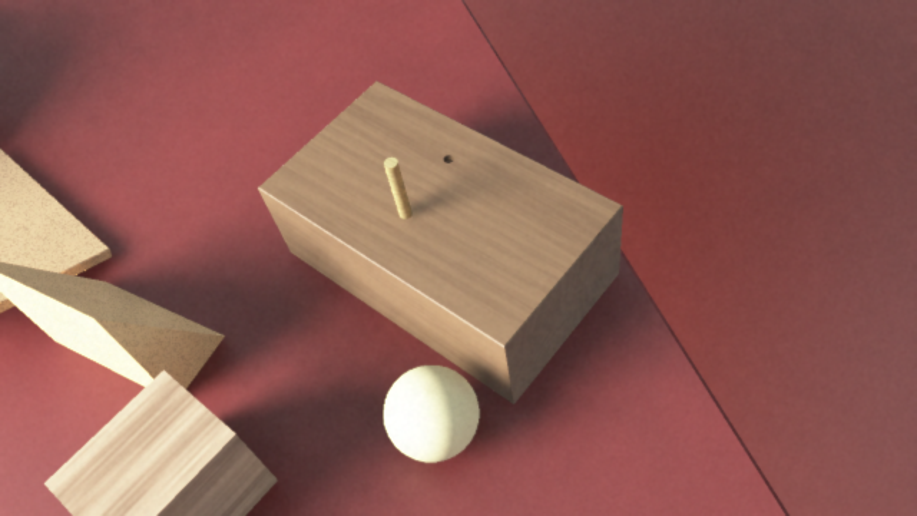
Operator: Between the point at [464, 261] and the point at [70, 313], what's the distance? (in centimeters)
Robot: 14.4 cm
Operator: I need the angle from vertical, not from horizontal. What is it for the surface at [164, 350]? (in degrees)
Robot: 0 deg
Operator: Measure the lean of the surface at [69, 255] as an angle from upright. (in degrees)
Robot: 73 deg
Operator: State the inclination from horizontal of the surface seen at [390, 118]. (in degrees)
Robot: 0 deg
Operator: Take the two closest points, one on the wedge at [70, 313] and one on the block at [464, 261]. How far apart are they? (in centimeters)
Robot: 4.8 cm
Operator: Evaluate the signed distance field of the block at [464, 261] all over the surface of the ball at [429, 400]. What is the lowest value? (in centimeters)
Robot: 0.9 cm
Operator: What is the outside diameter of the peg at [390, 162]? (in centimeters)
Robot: 0.5 cm
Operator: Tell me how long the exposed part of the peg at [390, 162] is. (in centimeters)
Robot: 3.1 cm
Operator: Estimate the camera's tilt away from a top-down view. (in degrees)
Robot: 35 deg
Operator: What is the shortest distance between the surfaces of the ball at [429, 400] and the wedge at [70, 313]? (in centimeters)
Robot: 8.9 cm
